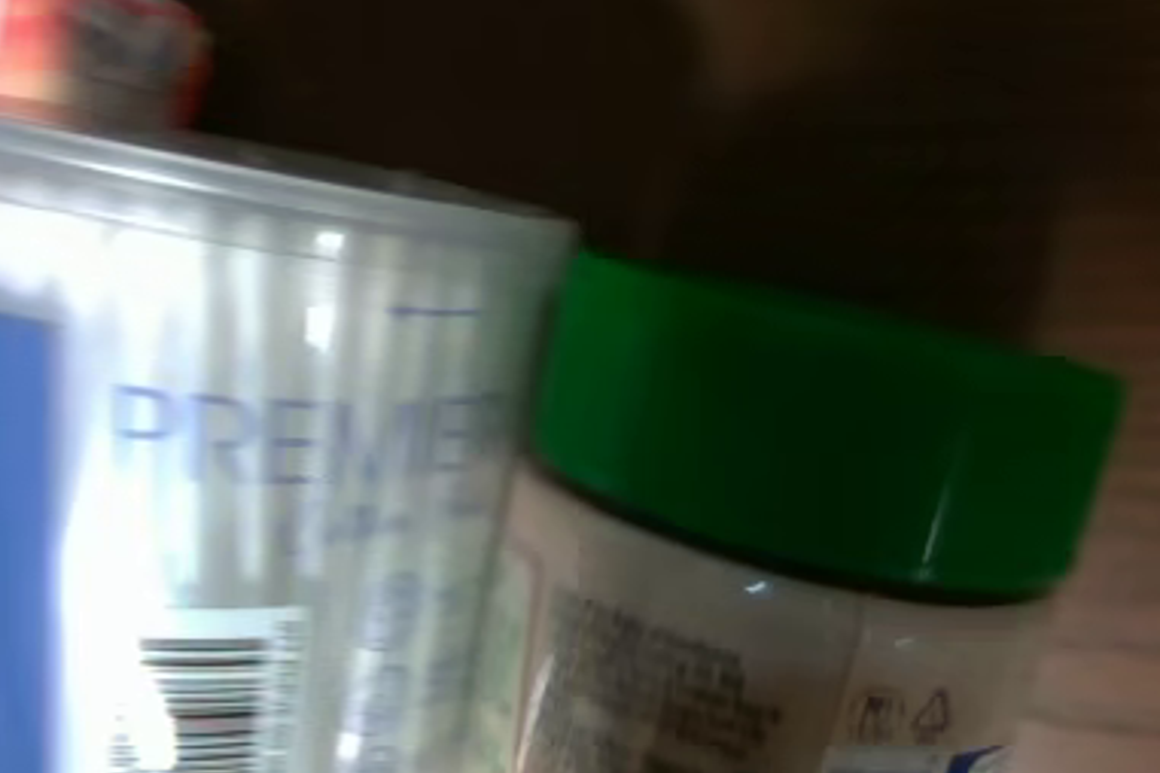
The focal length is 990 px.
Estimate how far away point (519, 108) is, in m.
0.152
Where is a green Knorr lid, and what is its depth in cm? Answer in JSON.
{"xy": [869, 451], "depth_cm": 8.9}
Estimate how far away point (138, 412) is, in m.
0.092
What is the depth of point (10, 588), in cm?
9.6
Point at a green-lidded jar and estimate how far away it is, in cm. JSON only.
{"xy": [808, 482], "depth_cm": 9.0}
